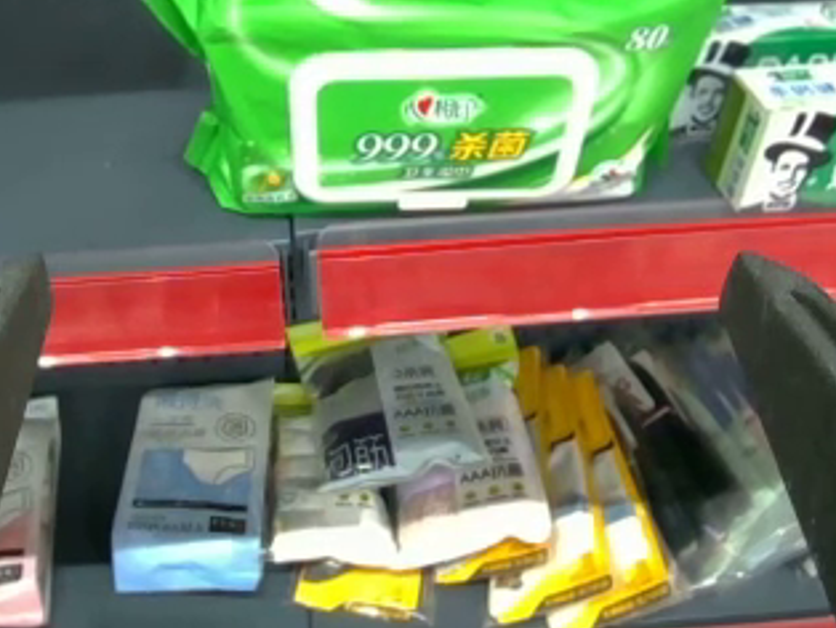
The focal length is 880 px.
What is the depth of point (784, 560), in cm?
59.1
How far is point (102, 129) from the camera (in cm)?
41.3
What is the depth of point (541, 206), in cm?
31.9
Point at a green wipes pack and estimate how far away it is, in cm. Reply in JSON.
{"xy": [451, 73], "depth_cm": 27.4}
